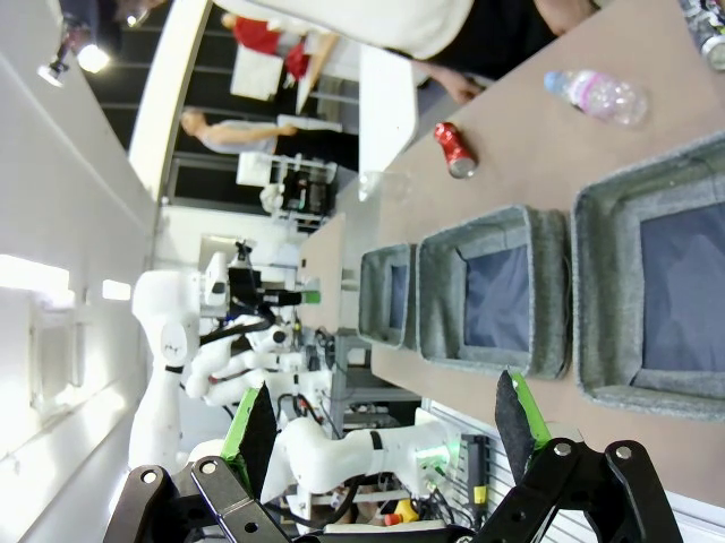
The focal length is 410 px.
Prompt: Estimate depth: the point at (711, 282).
a: 0.18 metres b: 0.78 metres c: 0.48 metres d: 0.29 metres
Response: d

Prompt: Estimate the distance from the camera to the point at (664, 50).
a: 0.83 metres b: 0.33 metres c: 1.32 metres d: 0.52 metres
Response: b

Prompt: what is distance between the point at (187, 97) and the point at (711, 282)
a: 9.26 metres b: 5.90 metres
Response: b

